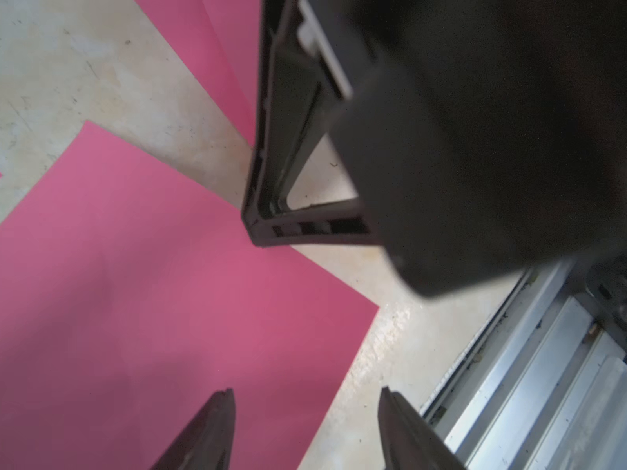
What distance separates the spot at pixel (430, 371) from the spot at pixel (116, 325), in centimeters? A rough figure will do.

I'd say 17 cm.

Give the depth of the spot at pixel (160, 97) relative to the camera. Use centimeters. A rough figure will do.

The spot at pixel (160, 97) sits about 15 cm away.

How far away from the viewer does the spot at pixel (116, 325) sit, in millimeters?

About 123 mm.

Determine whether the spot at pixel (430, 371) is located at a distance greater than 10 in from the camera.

No.

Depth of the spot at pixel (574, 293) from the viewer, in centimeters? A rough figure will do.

About 19 cm from the camera.

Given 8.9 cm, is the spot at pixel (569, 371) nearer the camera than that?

No.

